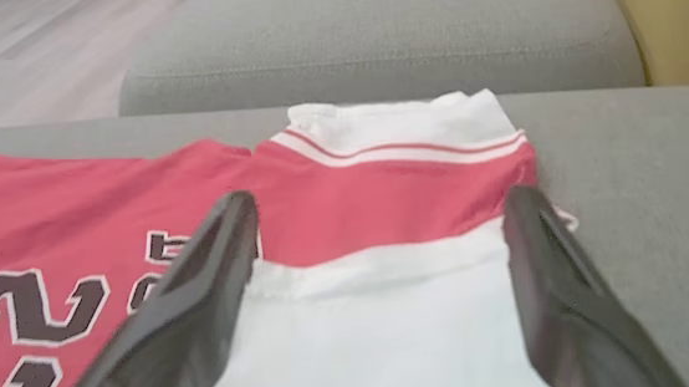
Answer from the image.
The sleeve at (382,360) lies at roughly 22 cm from the camera.
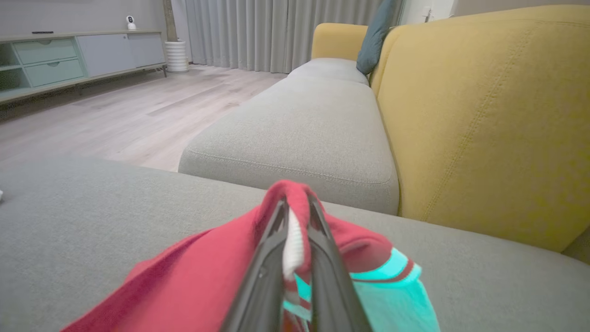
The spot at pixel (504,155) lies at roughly 34 cm from the camera.
